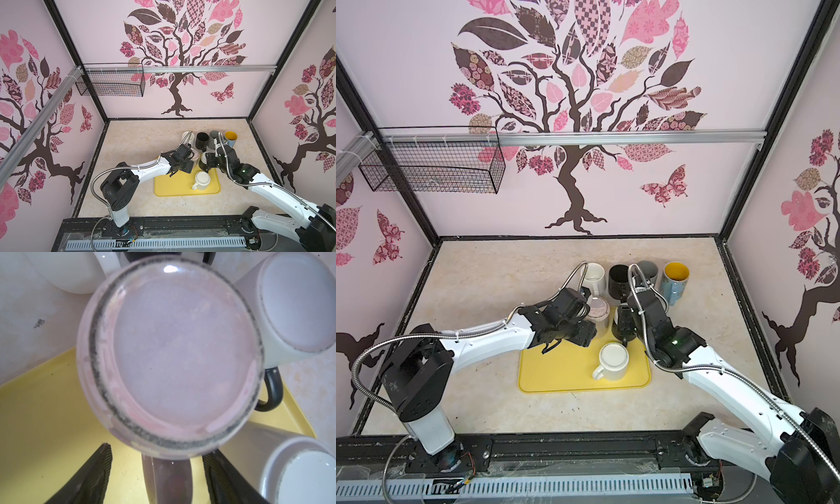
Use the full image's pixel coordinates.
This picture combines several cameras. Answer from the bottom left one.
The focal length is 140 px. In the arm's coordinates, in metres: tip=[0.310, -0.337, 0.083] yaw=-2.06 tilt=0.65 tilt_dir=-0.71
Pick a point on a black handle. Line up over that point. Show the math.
Black handle: at (275, 389)
Where the gripper would land: (155, 453)
Error right in the image ≈ 0.111 m
Error up in the image ≈ 0.040 m
Image right, in the arm's axes = (cos(yaw), sin(yaw)) = (cos(-2.06), sin(-2.06)) = (-0.470, -0.883)
Image up, in the arm's axes = (-sin(yaw), cos(yaw)) = (0.883, -0.470)
Move = error right × image right + error up × image up = 0.111 × (-0.470, -0.883) + 0.040 × (0.883, -0.470) = (-0.017, -0.117) m
Goal = tip + move = (0.310, -0.337) + (-0.017, -0.117) = (0.293, -0.454) m
Length of the move = √((-0.017)² + (-0.117)²) = 0.118 m
Already lined up (within 0.02 m)? 0.118 ≥ 0.02, so no
